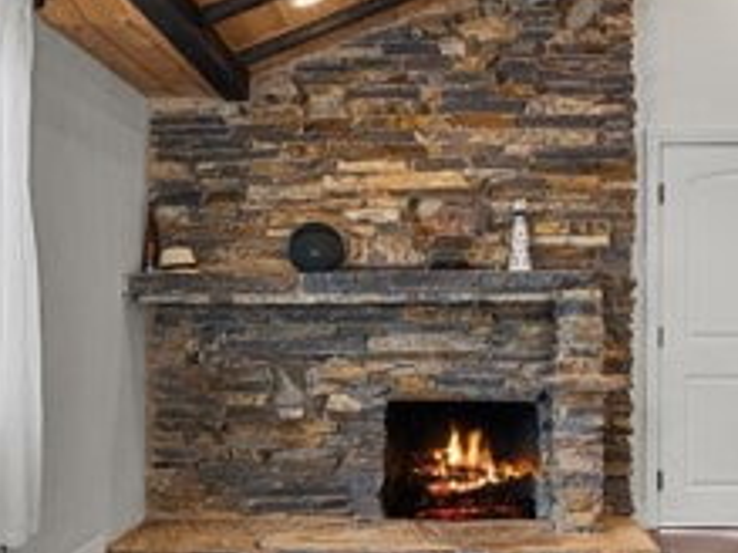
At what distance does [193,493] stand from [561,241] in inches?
84.4

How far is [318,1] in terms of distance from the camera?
5.15 meters

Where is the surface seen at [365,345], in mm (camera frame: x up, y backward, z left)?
(-330, -5655, 13)

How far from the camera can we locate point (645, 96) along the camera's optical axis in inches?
238

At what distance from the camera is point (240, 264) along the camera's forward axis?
573 centimetres

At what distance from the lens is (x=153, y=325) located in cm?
567

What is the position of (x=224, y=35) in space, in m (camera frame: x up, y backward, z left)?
(1.02, -5.10, 0.61)

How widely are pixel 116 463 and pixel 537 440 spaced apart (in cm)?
200

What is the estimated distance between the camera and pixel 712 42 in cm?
605

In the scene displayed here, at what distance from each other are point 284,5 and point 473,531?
2432mm

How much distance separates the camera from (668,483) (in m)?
5.97

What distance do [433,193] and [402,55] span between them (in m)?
0.69

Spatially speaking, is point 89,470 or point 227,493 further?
point 227,493

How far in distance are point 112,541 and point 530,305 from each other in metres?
2.17

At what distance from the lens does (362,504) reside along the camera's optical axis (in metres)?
5.63

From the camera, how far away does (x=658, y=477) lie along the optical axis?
5.97 metres

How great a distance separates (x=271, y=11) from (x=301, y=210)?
1073 millimetres

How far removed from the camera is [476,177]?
5780 mm

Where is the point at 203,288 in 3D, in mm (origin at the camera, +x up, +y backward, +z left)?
(-56, -5371, 737)

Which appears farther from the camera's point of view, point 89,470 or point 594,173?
point 594,173
